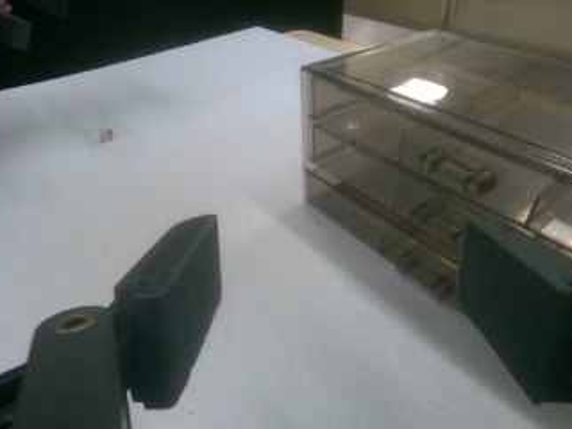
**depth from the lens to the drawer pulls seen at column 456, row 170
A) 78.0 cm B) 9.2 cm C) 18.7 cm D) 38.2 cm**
C

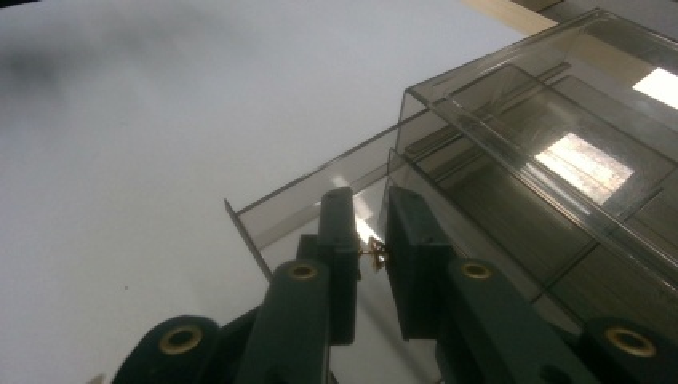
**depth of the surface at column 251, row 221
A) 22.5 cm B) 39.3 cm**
A

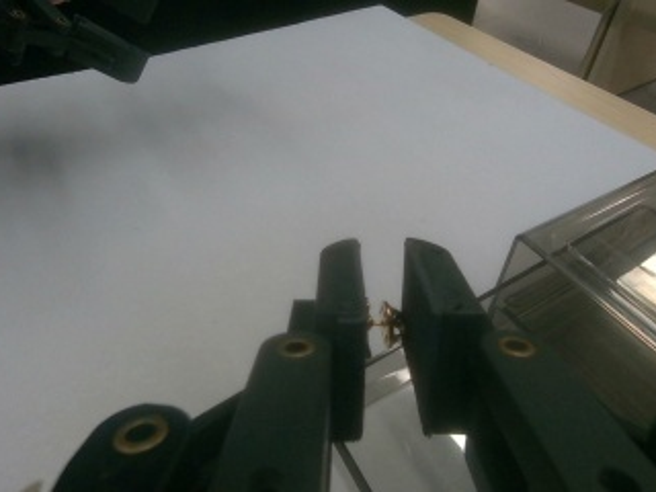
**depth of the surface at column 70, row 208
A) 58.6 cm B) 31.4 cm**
B

